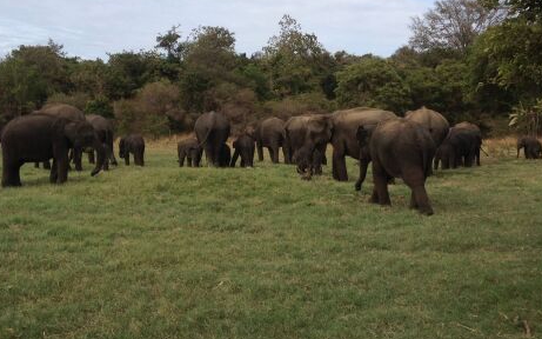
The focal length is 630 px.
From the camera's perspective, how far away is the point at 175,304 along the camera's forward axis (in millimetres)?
6715

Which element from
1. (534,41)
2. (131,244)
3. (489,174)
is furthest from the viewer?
(489,174)

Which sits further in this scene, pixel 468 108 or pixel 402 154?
pixel 468 108

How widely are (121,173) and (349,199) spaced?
6.26 meters

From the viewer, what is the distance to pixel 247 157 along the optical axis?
2255 centimetres

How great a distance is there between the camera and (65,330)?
20.1 ft

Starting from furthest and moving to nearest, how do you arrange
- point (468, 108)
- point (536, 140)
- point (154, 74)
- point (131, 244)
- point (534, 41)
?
point (154, 74) → point (468, 108) → point (536, 140) → point (131, 244) → point (534, 41)

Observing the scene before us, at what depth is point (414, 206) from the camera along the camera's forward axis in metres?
12.6

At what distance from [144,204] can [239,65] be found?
4027 cm

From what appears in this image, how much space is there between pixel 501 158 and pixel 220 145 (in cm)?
1388

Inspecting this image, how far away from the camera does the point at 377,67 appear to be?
43.1 m

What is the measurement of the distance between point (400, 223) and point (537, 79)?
13.2ft

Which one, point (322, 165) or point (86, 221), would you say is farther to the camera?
point (322, 165)

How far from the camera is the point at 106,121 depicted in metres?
22.8

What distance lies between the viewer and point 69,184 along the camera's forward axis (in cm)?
1481

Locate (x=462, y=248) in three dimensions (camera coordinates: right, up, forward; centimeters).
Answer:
(279, -115, 919)

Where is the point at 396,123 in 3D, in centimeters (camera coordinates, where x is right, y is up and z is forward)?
(257, 95, 1281)

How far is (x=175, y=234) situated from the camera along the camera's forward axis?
9.99m

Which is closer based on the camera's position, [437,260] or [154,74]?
[437,260]

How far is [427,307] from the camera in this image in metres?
6.61

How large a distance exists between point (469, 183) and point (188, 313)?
43.0 feet

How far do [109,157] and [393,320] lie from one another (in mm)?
17743

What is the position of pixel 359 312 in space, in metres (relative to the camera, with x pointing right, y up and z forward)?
(0.91, -1.47, 6.52)
